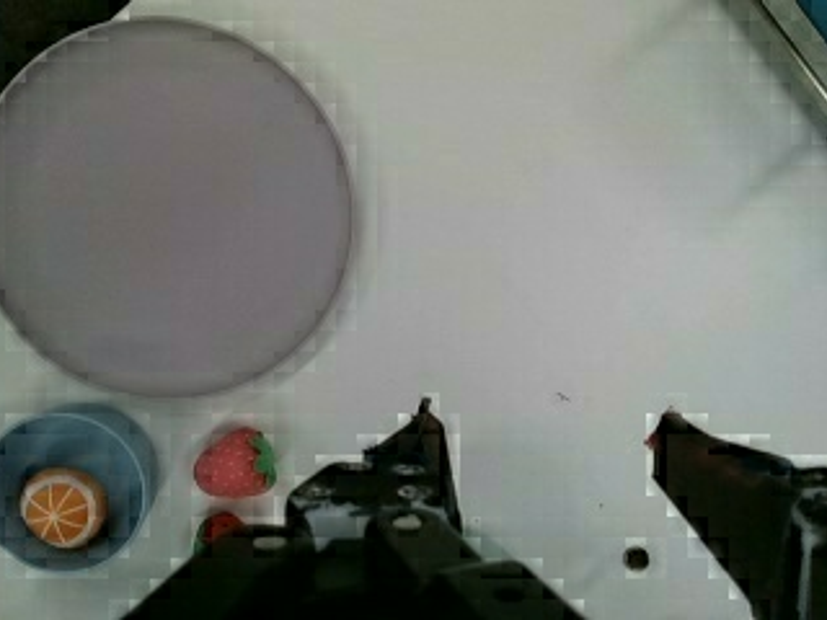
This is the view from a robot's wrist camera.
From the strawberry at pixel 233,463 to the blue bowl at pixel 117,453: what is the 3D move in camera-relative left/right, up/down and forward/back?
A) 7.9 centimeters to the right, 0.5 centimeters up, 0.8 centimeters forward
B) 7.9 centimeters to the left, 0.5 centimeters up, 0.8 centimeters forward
B) 7.9 centimeters to the left, 0.5 centimeters up, 0.8 centimeters forward
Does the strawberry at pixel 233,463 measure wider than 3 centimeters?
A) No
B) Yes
B) Yes
